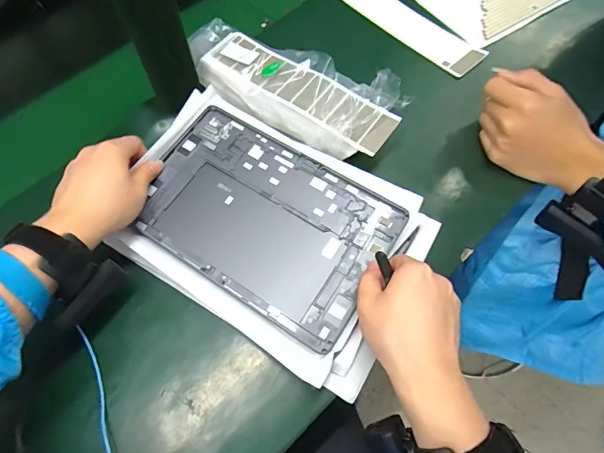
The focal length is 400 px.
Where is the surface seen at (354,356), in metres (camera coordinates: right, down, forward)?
(0.046, 0.118, 0.369)

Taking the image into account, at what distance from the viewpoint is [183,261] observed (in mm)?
384

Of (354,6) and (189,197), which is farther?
(354,6)

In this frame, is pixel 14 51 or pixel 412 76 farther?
pixel 14 51

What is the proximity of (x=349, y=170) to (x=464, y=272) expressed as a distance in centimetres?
27.2

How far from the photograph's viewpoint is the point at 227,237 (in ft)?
1.319

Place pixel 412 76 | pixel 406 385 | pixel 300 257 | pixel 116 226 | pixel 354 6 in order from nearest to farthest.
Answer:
pixel 406 385, pixel 116 226, pixel 300 257, pixel 412 76, pixel 354 6

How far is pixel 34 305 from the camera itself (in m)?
0.291

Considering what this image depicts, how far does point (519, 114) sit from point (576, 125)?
0.187 ft

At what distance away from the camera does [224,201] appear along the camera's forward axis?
0.416 metres

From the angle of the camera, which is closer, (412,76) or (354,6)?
(412,76)

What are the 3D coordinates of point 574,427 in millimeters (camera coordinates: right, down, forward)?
(649, 481, 1019)

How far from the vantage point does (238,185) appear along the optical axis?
42.5 cm

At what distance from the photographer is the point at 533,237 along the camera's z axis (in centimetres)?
54.1

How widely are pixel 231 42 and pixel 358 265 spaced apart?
306 mm

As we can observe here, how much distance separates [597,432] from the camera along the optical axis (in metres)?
1.004

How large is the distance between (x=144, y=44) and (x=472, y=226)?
389 millimetres

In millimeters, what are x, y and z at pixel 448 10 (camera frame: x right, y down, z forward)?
(203, -302, 580)

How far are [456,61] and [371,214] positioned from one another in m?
0.267

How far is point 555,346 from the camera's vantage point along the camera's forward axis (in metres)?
0.641

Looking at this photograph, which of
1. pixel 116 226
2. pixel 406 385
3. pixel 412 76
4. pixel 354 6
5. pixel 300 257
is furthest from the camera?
pixel 354 6

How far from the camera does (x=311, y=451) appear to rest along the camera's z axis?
469 millimetres
